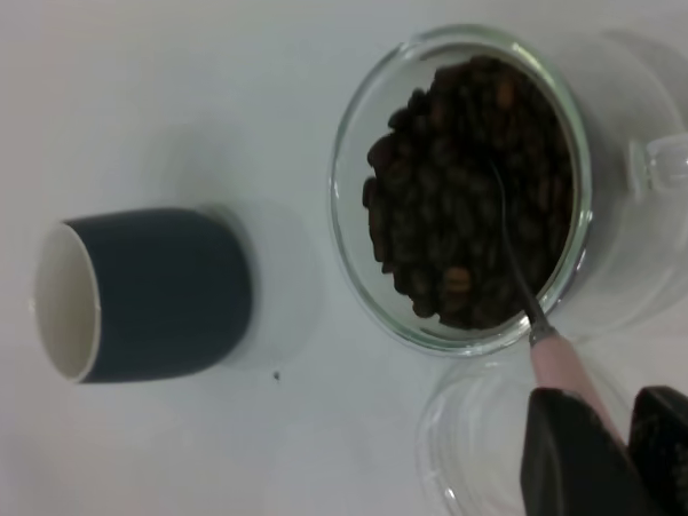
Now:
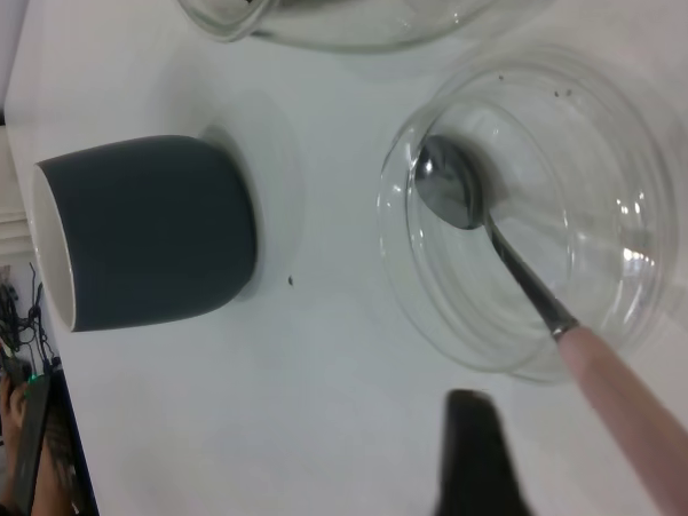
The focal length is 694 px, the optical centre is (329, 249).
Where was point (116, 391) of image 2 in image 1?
[3, 358]
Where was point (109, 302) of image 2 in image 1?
[118, 371]
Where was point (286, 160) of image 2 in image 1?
[303, 280]
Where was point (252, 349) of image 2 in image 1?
[208, 404]
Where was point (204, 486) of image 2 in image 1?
[103, 487]
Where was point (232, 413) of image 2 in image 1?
[164, 444]
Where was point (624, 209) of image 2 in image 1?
hidden
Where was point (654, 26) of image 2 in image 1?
[664, 381]
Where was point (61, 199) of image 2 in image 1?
[105, 282]
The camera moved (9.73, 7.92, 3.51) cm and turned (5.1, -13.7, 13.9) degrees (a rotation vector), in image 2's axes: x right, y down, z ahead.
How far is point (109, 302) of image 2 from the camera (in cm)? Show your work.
Match in image 1: (118, 371)
Lens distortion: small
With the camera's turn undone = (118, 371) rotated by (-5.1, 13.7, -13.9) degrees = (328, 457)
Disparity in x = 328 − 109 = 219 px
Pixels from centre = 328 − 329 = -1 px
Depth = (focal length × move right − pixels from centre × move ahead) ÷ disparity = (694 × 9.73 − (-1) × 3.51) ÷ 219 = (6752.62 − (-3.51)) ÷ 219 = 6756.13 ÷ 219 = 30.8 cm
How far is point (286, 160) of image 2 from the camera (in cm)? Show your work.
Match in image 1: (303, 280)
Lens distortion: small
With the camera's turn undone = (303, 280) rotated by (-5.1, 13.7, -13.9) degrees = (486, 328)
Disparity in x = 486 − 286 = 200 px
Pixels from centre = 486 − 329 = 157 px
Depth = (focal length × move right − pixels from centre × move ahead) ÷ disparity = (694 × 9.73 − 157 × 3.51) ÷ 200 = (6752.62 − 551.07) ÷ 200 = 6201.55 ÷ 200 = 31.0 cm
